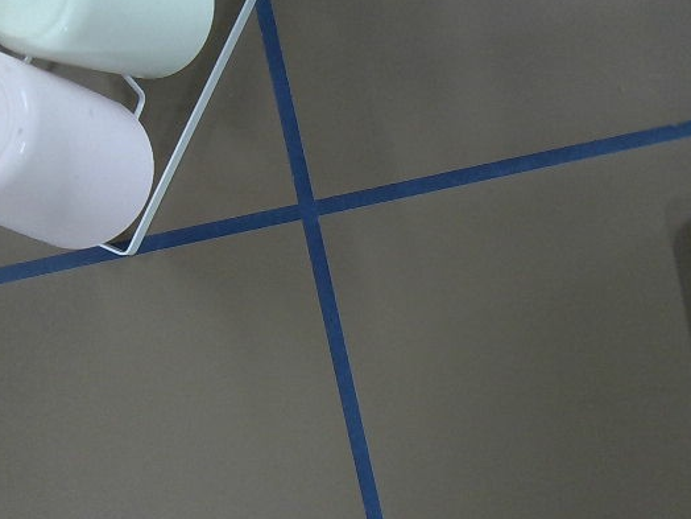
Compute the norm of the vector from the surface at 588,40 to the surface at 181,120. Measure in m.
0.257 m.
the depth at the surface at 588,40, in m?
0.384 m.
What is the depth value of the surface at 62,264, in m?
0.376 m.
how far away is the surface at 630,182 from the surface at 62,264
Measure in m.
0.355 m.
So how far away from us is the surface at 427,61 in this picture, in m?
0.382 m.
